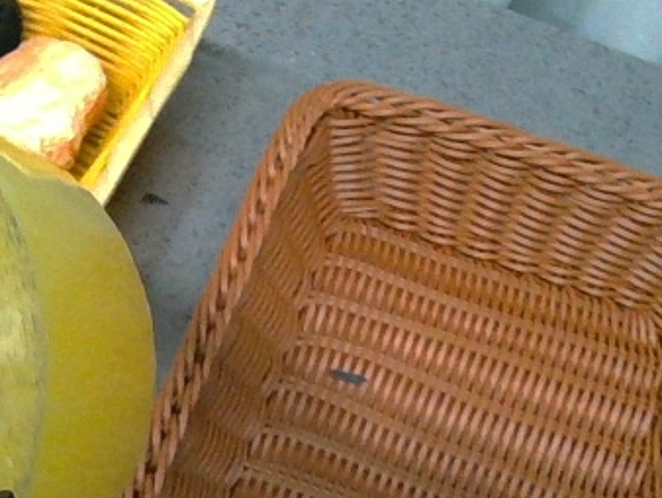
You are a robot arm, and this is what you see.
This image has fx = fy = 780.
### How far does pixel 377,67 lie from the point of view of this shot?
about 46 cm

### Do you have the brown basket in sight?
yep

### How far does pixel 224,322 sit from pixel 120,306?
about 15 cm

